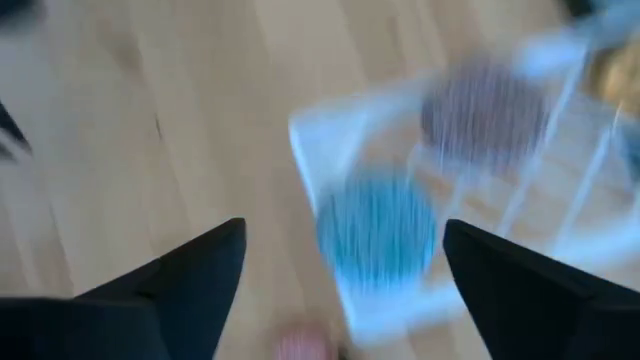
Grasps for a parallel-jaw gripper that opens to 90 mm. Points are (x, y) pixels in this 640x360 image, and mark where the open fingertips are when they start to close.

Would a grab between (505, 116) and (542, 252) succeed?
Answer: No

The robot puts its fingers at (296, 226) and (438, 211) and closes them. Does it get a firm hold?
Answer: Yes

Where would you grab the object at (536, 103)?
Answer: [[295, 206], [406, 162]]

